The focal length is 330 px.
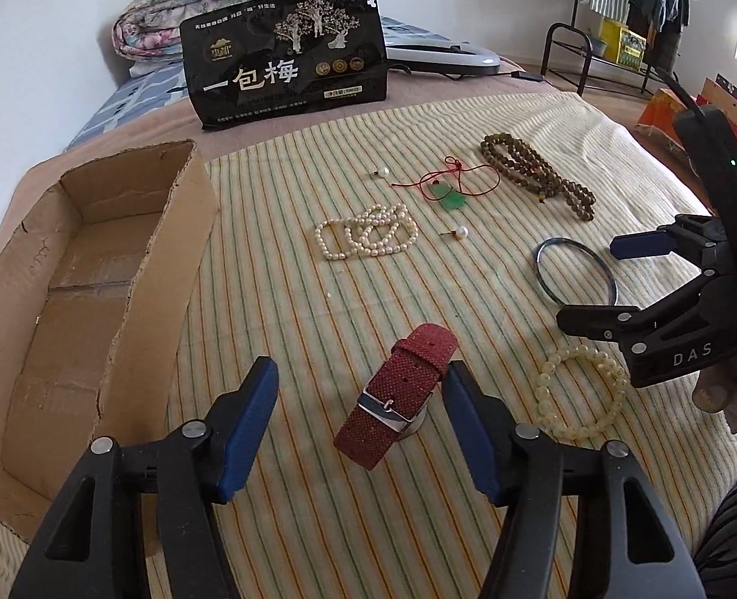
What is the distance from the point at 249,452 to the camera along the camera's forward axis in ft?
0.262

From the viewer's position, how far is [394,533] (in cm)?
11.9

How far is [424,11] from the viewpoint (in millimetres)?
1214

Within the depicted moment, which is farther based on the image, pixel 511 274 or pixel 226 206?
pixel 226 206

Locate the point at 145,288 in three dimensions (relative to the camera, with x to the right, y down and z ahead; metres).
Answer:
(-0.101, -0.004, 0.126)

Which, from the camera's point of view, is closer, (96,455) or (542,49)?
(96,455)

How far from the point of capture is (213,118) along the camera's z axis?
1.039 ft

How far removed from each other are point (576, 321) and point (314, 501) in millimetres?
162

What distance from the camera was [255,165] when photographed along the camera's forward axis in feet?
0.882

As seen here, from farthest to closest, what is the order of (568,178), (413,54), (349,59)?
1. (413,54)
2. (349,59)
3. (568,178)

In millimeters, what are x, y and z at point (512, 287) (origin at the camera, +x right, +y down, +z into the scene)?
(89, -6, 191)

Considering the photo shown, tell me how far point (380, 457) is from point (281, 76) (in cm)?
37.9

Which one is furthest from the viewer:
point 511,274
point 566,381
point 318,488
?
point 511,274

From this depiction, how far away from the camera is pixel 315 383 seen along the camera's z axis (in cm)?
15.9

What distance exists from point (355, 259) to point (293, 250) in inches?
1.60

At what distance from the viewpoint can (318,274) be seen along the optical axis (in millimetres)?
197

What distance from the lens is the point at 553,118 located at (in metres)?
0.332

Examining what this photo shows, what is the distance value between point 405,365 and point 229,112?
1.176ft

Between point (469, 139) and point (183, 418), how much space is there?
0.327 meters

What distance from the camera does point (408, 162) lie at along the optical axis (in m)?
0.264

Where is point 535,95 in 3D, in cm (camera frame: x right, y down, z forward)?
(25.4, -29.8, 38.0)

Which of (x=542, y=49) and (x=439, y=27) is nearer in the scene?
(x=439, y=27)

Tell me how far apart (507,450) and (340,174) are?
241 millimetres
